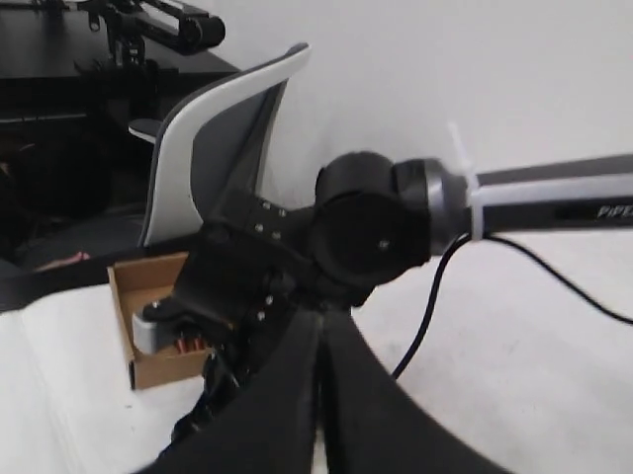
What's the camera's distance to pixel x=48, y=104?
125.7 cm.
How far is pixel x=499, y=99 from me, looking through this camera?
86.3 cm.
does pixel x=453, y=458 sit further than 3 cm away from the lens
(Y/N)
Y.
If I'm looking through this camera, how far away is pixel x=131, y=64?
133.0 cm.
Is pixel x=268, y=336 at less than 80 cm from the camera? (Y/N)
Y.
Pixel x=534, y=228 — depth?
30.4 cm.
